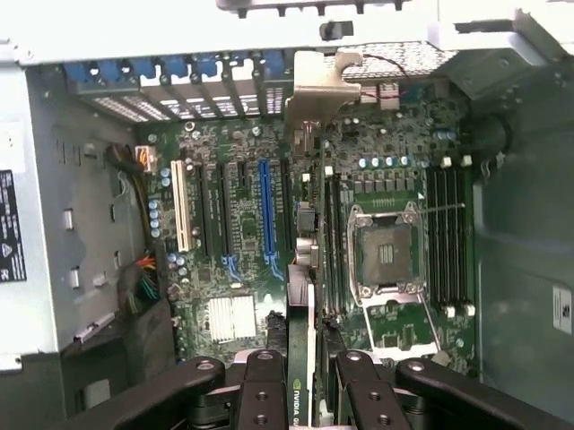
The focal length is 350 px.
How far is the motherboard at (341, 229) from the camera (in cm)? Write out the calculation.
Real size ≈ 31.6 cm
Endpoints: (151, 234), (471, 227)
Size in the image = √((471 - 151)² + (234 - 227)²) = 320 px
Distance from the camera = focal length × real size / size in the image = 350 × 31.6 / 320 = 34.6 cm
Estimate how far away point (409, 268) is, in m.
0.35
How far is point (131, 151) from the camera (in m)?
0.33
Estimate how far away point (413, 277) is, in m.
0.35
